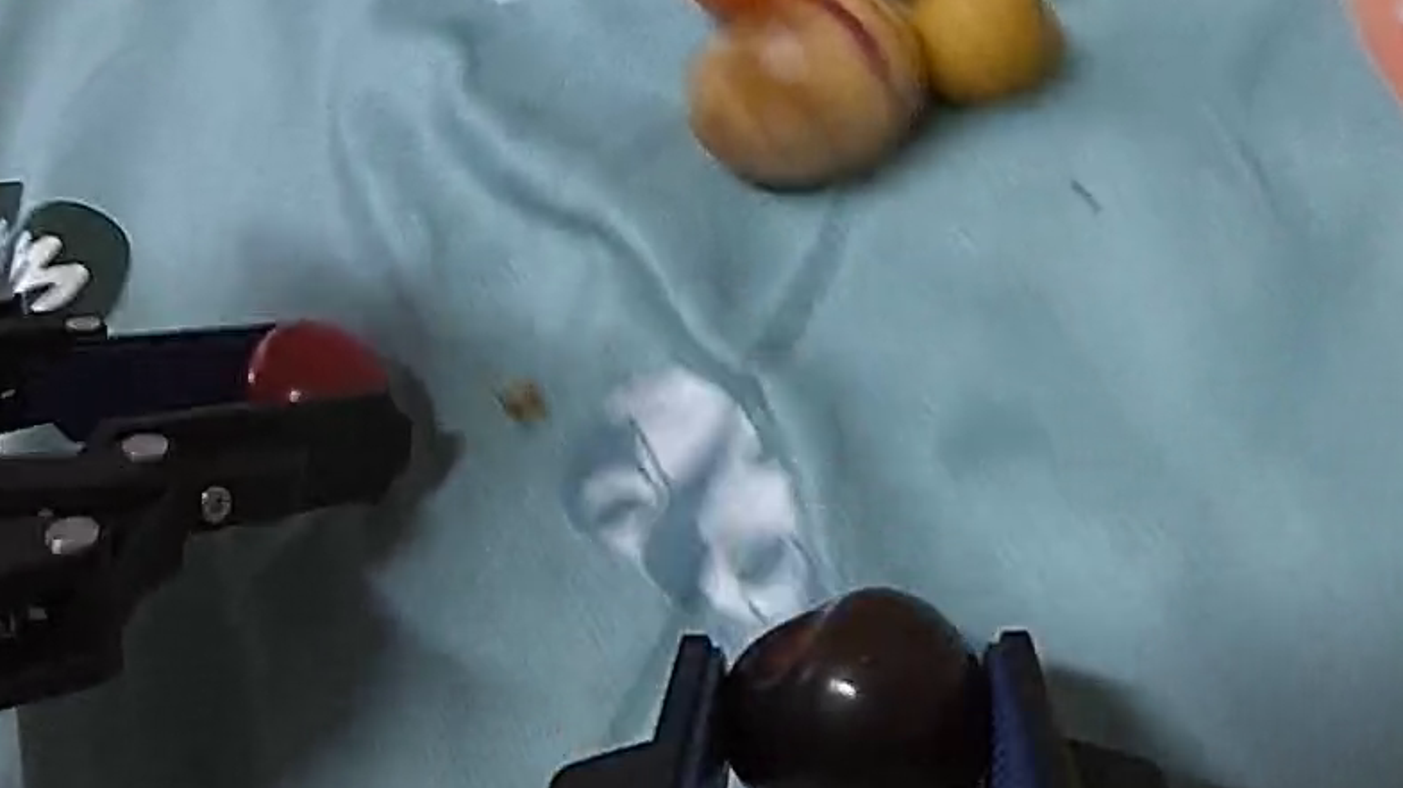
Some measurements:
Input: Gust hitting the smaller yellow fruit near 991,43 on its centre-facing side: would it move left or right in the photo?
Output: Right
Input: The smaller yellow fruit near 991,43 sits toward which compass direction, west or east, if this photo was taken with the camera level and looking north?
Output: East
